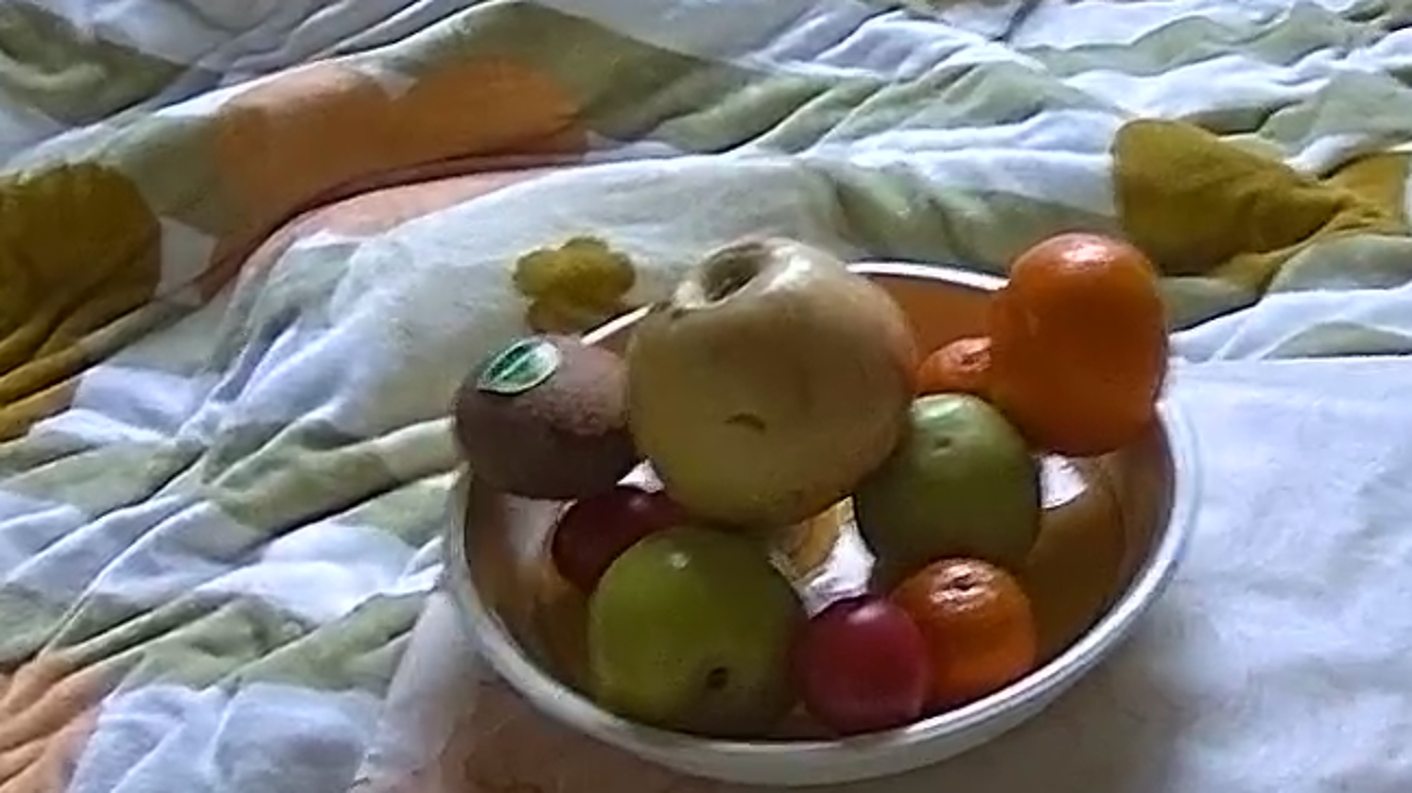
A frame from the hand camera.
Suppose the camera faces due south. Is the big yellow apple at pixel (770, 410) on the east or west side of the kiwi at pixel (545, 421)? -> west
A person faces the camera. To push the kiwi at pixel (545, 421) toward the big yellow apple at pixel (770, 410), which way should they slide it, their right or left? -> left
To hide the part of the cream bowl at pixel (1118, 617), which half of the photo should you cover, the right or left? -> right
